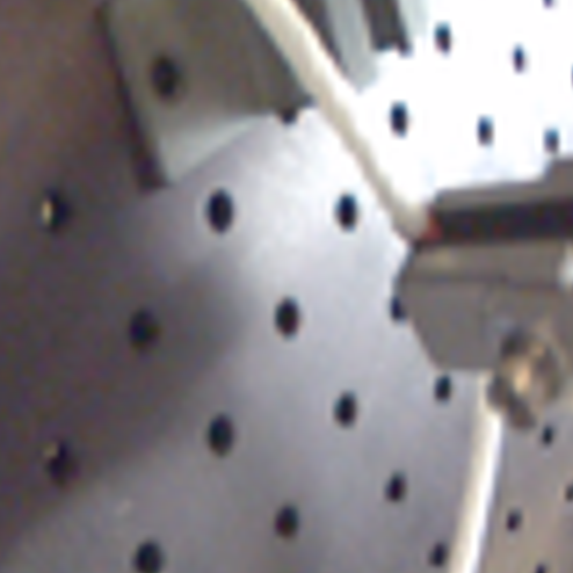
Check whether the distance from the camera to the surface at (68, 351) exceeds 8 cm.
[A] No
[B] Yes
B
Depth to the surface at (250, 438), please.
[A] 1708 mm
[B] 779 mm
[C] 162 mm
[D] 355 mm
C
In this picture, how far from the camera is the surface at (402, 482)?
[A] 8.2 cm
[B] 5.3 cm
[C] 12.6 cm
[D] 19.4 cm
D
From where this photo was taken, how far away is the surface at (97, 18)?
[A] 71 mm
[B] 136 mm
B
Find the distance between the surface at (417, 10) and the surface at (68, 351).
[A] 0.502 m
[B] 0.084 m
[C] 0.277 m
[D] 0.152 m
B
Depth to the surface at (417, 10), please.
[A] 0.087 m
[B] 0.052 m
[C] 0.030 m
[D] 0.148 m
D
